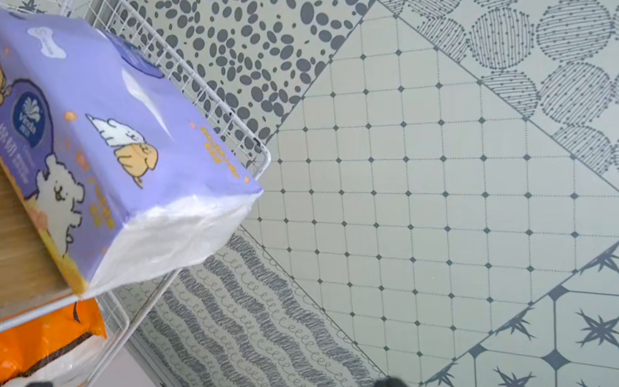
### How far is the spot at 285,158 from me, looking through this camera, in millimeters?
602 mm

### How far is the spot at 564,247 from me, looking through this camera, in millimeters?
548 mm

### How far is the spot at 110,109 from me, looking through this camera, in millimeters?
170 mm

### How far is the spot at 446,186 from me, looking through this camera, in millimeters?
561 mm

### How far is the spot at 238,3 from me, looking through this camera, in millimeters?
573 mm

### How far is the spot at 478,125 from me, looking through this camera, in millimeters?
537 mm

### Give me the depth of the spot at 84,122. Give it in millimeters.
153 mm

